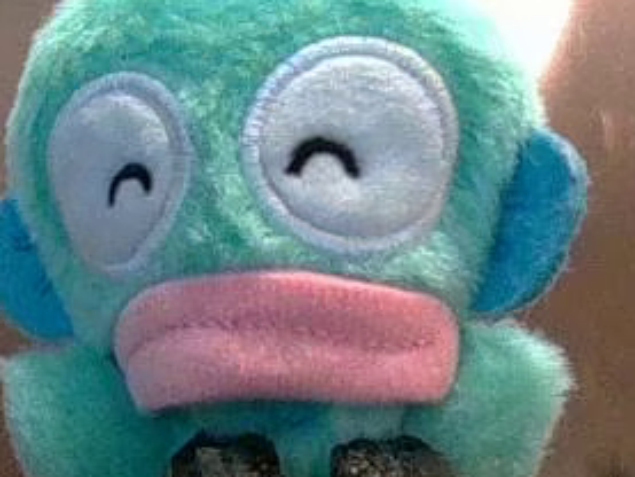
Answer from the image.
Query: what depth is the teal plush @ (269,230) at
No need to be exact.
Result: 97 mm
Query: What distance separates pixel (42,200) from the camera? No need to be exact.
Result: 109 mm
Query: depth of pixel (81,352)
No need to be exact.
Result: 109 mm
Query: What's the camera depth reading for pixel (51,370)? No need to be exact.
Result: 109 mm
